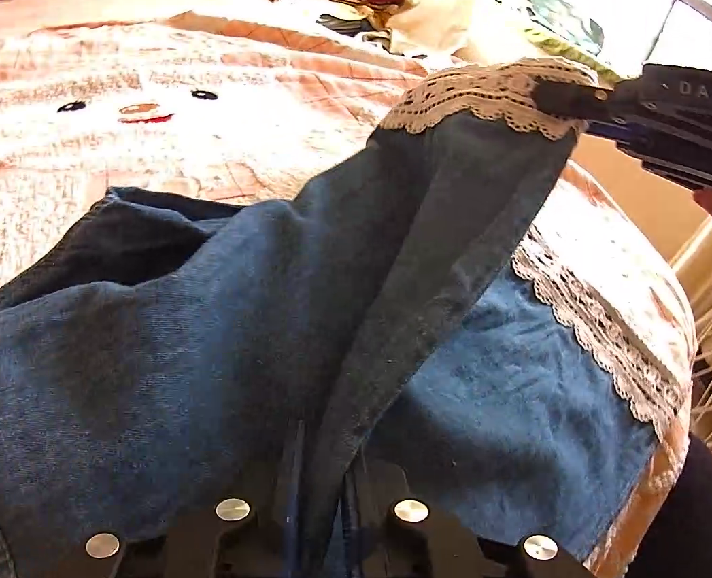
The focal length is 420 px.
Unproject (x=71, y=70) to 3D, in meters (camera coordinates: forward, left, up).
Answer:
(0.309, 0.276, 0.232)

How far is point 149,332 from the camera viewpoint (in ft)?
0.336

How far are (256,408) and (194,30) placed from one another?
650 mm

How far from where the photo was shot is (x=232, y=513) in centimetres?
6.9

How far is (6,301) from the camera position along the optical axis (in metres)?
0.109

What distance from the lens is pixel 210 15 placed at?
538mm

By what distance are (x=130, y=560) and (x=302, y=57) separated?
1.647 ft

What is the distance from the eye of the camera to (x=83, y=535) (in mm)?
75

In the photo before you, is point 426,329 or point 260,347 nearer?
point 426,329

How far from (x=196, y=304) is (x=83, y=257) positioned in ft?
0.171

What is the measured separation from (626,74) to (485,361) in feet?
5.983

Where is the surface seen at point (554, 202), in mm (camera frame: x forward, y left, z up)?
(399, -208, 93)

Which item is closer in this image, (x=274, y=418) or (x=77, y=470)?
(x=77, y=470)

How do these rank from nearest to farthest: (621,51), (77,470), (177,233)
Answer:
(77,470), (177,233), (621,51)

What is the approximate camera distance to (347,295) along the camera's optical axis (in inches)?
5.35

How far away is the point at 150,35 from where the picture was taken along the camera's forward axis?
1.564 feet

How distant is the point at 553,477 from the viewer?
6.11 inches

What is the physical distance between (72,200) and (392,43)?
164.1 cm

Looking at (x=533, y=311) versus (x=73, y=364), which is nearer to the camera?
(x=73, y=364)

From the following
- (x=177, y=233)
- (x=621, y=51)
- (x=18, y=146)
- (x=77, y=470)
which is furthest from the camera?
(x=621, y=51)

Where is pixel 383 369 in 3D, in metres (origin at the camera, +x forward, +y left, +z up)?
(0.097, -0.006, -0.019)

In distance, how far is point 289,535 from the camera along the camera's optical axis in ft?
0.220

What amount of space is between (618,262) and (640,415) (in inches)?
8.19
